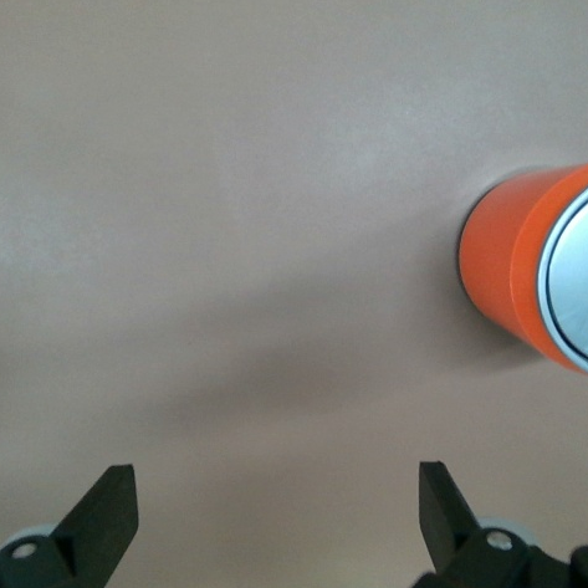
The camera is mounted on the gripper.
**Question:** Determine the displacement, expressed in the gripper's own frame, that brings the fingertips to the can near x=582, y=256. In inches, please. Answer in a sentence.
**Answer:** The fingertips will meet the can near x=582, y=256 after a gripper-frame move of 8.3 in right, 2.6 in up and 7.6 in forward.

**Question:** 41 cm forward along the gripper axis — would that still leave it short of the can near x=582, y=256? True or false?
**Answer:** false

